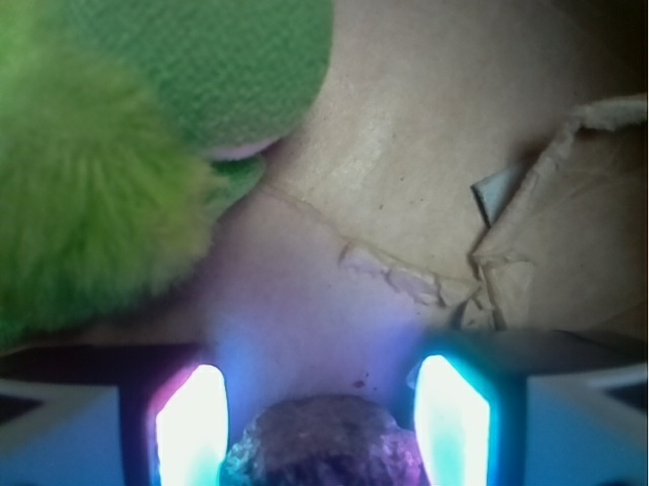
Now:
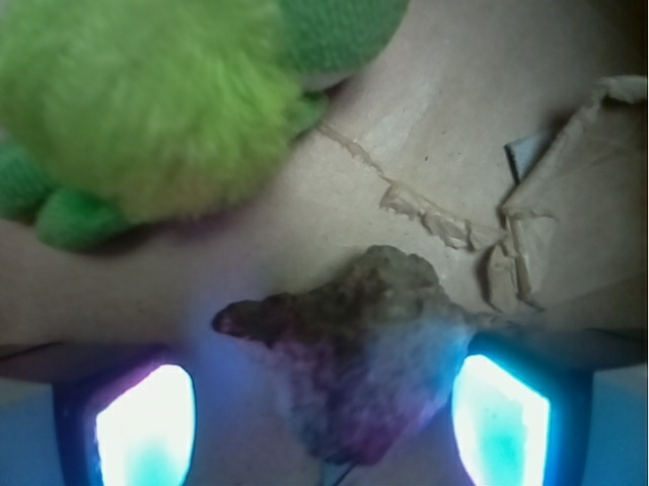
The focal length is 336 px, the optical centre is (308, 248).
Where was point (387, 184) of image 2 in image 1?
[344, 242]
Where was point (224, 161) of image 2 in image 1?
[126, 270]
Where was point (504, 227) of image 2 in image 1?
[477, 276]
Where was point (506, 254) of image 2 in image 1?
[481, 308]
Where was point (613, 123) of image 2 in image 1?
[591, 148]
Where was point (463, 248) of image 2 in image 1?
[435, 304]
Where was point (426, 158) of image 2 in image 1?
[385, 209]
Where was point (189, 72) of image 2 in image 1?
[61, 180]
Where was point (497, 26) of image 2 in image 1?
[453, 54]
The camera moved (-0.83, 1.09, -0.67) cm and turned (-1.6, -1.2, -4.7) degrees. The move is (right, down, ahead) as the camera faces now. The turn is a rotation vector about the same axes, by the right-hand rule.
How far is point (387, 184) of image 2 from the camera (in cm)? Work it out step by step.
In image 1: (344, 242)
Lens distortion: small
With the camera's turn undone = (344, 242) rotated by (1.6, 1.2, 4.7) degrees = (352, 236)
Shift in y = 236 − 184 = 52 px
Pixels from centre = 236 − 248 = -12 px
Depth = (focal length × move down − pixels from centre × move ahead) ÷ shift = (336 × 1.09 − (-12) × (-0.67)) ÷ 52 = (366.24 − 8.04) ÷ 52 = 358.2 ÷ 52 = 6.9 cm
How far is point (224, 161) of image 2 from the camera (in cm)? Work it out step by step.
In image 1: (126, 270)
Lens distortion: small
With the camera's turn undone = (126, 270) rotated by (1.6, 1.2, 4.7) degrees = (134, 246)
Shift in x = 134 − 224 = -90 px
Pixels from centre = 134 − 308 = -174 px
Depth = (focal length × move right − pixels from centre × move ahead) ÷ shift = (336 × (-0.83) − (-174) × (-0.67)) ÷ (-90) = (-278.88 − 116.58) ÷ (-90) = -395.46 ÷ (-90) = 4.4 cm
